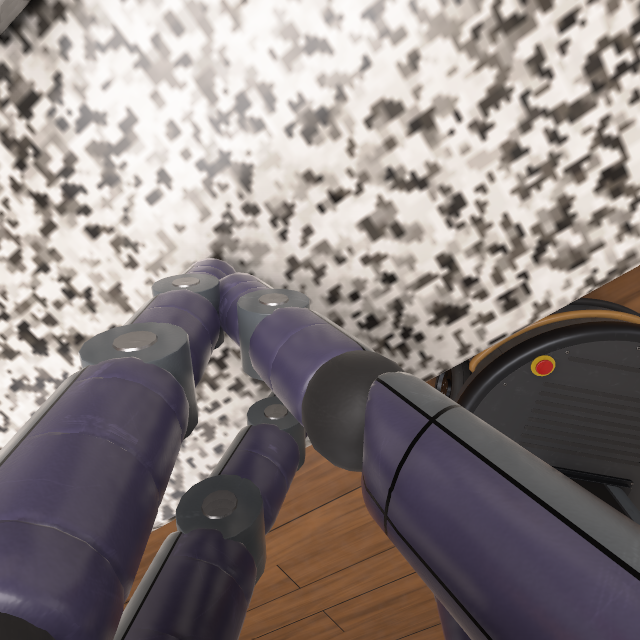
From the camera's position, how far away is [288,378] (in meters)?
0.088

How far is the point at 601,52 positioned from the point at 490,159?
0.135 ft

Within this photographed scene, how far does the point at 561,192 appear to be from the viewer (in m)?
0.144

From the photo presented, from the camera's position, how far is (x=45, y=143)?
0.485 ft

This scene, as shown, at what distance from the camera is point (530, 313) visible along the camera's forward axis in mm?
161

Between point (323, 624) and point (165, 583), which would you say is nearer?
point (165, 583)

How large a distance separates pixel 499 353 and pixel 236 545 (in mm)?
932

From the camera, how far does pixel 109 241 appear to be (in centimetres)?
16.0

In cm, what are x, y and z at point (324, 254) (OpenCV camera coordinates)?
(0.2, -2.4, 15.7)

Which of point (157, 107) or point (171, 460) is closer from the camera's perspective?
point (171, 460)

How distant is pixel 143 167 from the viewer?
14.9cm

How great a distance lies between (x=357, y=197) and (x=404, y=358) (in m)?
0.066

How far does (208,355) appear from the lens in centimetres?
10.8

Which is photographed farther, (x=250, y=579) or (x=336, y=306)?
(x=336, y=306)

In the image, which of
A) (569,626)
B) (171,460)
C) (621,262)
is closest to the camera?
(569,626)

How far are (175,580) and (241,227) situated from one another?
0.110m

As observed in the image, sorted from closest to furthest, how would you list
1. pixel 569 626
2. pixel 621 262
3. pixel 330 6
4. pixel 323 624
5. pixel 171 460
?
pixel 569 626 → pixel 171 460 → pixel 330 6 → pixel 621 262 → pixel 323 624

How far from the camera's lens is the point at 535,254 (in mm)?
152

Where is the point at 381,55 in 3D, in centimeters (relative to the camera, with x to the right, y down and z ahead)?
(1.9, -8.2, 13.2)

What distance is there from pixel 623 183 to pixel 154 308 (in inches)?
5.98

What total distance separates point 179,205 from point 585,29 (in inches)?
5.47

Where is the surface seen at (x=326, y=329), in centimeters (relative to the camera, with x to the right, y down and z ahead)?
(0.1, 0.2, 9.5)

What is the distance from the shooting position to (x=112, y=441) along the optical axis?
0.204 feet
